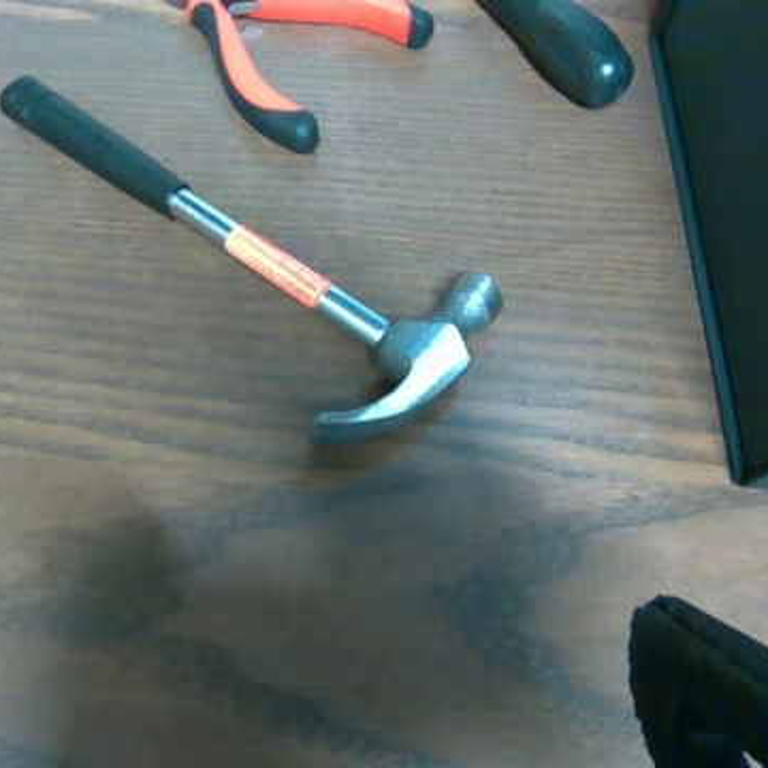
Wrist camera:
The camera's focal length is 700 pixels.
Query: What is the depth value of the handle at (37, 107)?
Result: 23.4 cm.
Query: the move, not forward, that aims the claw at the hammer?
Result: Right: 3.1 cm; up: 0.1 cm.
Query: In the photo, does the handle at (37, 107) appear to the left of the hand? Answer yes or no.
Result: Yes.
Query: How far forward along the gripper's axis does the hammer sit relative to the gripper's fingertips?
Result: 9.8 cm.
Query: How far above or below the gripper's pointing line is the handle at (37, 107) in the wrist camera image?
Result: Up: 5.4 cm.
